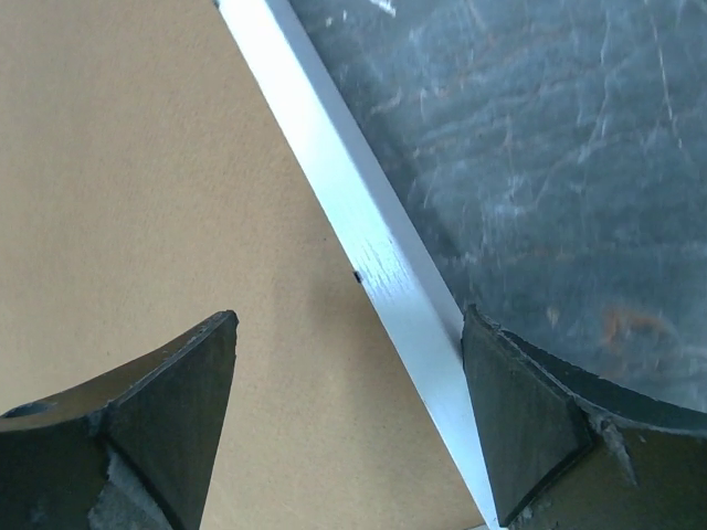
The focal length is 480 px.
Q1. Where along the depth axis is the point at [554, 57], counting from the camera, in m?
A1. ~0.153 m

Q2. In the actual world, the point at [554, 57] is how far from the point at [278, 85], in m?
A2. ~0.098 m

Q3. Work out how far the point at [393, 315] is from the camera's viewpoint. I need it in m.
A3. ~0.168 m

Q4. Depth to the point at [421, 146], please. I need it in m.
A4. ~0.174 m

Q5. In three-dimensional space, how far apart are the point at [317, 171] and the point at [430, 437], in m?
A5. ~0.106 m

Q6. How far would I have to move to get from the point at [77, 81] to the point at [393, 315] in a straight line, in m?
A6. ~0.196 m

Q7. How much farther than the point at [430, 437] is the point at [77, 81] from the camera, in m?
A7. ~0.061 m

